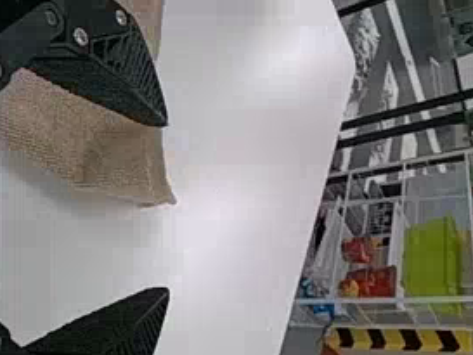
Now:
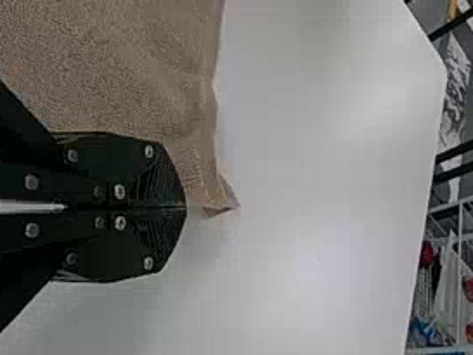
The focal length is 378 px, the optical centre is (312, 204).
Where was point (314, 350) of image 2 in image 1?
[222, 314]
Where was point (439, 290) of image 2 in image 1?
[320, 248]
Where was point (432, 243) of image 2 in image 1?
[321, 209]
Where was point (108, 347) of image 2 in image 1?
[62, 318]
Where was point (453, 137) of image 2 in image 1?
[352, 106]
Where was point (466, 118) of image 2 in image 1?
[367, 90]
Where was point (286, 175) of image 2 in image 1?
[211, 167]
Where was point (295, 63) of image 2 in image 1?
[226, 57]
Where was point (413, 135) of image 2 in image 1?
[319, 129]
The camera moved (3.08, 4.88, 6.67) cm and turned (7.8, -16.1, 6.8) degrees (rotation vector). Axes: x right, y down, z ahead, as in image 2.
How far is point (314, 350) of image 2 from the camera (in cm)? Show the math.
In image 1: (222, 314)
Lens distortion: small
Corrected for the turn = (222, 314) rotated by (-7.8, 16.1, -6.8) degrees = (345, 373)
Disparity in x = 345 - 314 = 31 px
Pixels from centre = 345 - 312 = 33 px
Depth = (focal length * move right - pixels from centre * move ahead) / disparity = (378 * 3.08 - 33 * 6.67) / 31 = (1164.24 - 220.11) / 31 = 944.13 / 31 = 30.5 cm
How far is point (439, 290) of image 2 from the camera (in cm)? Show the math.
In image 1: (320, 248)
Lens distortion: small
Corrected for the turn = (320, 248) rotated by (-7.8, 16.1, -6.8) degrees = (440, 297)
Disparity in y = 297 - 290 = 7 px, too small to triangulate
Estimated depth ≈ 178.3 cm
